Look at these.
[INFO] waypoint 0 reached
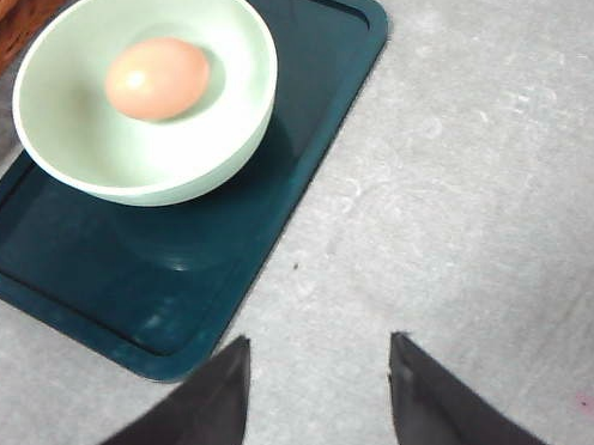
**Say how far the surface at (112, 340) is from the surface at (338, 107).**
Approx. 18.2 cm.

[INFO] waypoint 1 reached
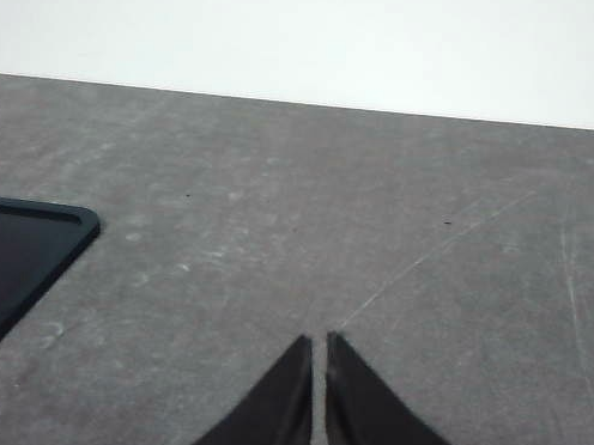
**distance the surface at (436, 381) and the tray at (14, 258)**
Approx. 28.8 cm.

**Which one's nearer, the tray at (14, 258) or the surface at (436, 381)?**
The surface at (436, 381).

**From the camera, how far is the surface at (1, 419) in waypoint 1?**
Approx. 26.7 cm.

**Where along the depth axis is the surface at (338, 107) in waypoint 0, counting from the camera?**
Approx. 32.6 cm.

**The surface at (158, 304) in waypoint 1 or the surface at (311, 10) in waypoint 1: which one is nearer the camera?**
The surface at (158, 304) in waypoint 1.

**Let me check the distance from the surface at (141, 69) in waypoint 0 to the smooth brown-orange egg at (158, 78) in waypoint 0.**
Approx. 1.3 cm.

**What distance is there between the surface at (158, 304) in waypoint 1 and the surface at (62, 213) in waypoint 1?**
Approx. 13.4 cm.

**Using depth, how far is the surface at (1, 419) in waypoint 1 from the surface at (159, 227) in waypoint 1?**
Approx. 18.7 cm.

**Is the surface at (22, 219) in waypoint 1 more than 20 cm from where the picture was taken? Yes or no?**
Yes.

